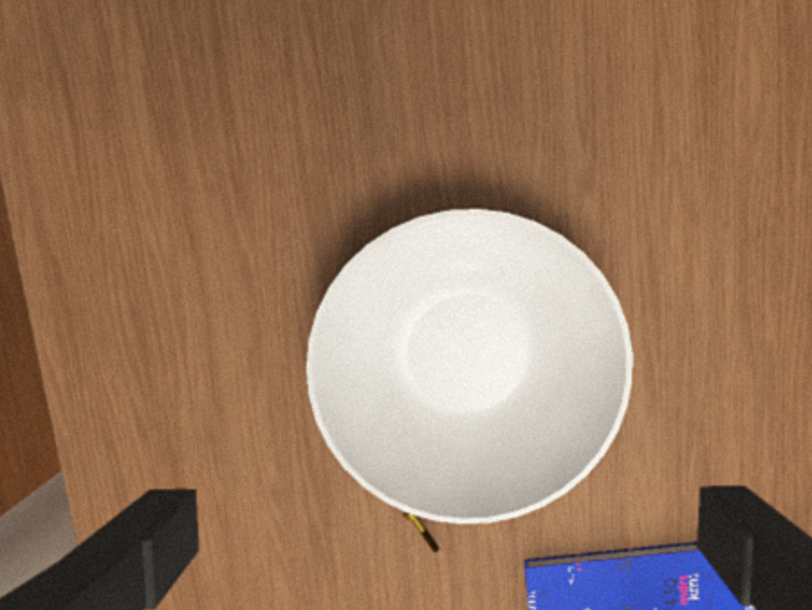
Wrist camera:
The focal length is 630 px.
[request] Does the bowl at column 470, row 367 lie left or right of the jaws?
[reply] Compared with the jaws, the bowl at column 470, row 367 is off to the right.
[request] How far must I translate sideways so my jaws align with the book at column 655, row 609?
[reply] I need to move sideways to line up with the book at column 655, row 609, and the move is 13.4 cm right.
[request] How far to go forward till I'm level with the bolt at column 423, row 531?
[reply] Along the gripper's pointing direction, the bolt at column 423, row 531 lies ahead of the fingertips by 25.9 cm.
[request] Estimate the left/right move needed to align the gripper with the bolt at column 423, row 531.
[reply] The left/right displacement of the bolt at column 423, row 531 relative to the tool tip is 1.6 cm left.
[request] Where is the bolt at column 423, row 531 vertically relative to where my hand is pointing, in the wrist camera image?
[reply] Aligning the fingers with the bolt at column 423, row 531, as seen in the wrist camera, takes a vertical move of 13.7 cm down.
[request] Along the approach axis only, how far from the fingertips to the spot at pixel column 587, row 426?
[reply] Depth-wise, along the approach, the spot at pixel column 587, row 426 lies in front of the fingers by 23.2 cm.
[request] which way to nudge the arm for the spot at pixel column 587, row 426, left or right
[reply] With the gripper as reference, the spot at pixel column 587, row 426 sits to the right.
